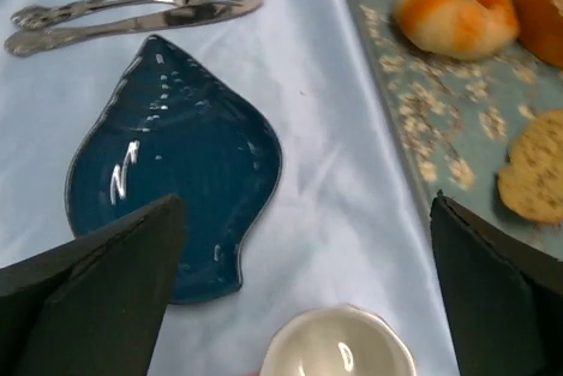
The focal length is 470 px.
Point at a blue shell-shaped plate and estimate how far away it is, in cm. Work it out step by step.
Position in the image: (172, 166)
Endpoints: (99, 121), (251, 226)
Apparent size = sqrt((251 - 99)^2 + (226 - 121)^2) = 185 px
Physical size: about 14.5 cm
Distance = focal length * physical size / apparent size = 470 * 14.5 / 185 = 36.8 cm
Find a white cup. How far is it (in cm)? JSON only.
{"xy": [337, 375], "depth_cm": 33.4}
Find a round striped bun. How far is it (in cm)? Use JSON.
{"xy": [455, 4], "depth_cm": 38.6}
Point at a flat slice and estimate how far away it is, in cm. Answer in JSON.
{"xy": [545, 166], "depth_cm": 36.8}
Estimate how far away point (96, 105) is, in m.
0.398
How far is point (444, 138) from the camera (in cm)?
40.2
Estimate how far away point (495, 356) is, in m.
0.086
